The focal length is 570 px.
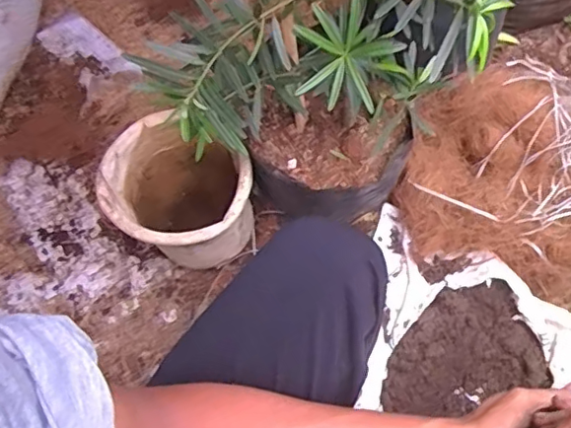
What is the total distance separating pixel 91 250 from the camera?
956 millimetres

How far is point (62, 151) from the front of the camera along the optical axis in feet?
3.43

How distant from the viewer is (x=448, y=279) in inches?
32.23

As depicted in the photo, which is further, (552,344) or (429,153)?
(429,153)

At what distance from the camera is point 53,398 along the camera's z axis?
30.0 centimetres

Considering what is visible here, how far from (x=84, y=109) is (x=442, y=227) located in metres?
0.69

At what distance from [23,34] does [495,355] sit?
101.2 cm

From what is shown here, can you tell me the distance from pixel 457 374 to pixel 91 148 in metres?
0.73

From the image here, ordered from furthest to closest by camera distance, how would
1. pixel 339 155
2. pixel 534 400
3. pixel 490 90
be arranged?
1. pixel 490 90
2. pixel 339 155
3. pixel 534 400

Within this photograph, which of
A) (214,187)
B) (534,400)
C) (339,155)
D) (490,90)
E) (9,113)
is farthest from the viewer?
(9,113)

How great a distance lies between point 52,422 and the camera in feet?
0.98

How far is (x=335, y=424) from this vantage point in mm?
448

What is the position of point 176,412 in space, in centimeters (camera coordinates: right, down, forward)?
(-8.5, 15.4, 44.2)

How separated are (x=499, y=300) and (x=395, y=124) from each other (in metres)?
0.29

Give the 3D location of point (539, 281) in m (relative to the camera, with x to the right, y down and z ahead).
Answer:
(0.375, 0.100, 0.826)

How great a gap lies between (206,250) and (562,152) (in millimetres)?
561

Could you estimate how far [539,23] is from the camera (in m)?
1.09

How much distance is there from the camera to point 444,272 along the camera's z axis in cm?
83.0

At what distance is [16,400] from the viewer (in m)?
0.28

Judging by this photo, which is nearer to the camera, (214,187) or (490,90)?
(490,90)

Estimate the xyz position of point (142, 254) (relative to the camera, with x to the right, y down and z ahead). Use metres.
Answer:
(-0.238, 0.068, 0.950)

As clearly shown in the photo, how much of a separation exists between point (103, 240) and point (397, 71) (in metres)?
0.59

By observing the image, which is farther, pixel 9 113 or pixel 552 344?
pixel 9 113
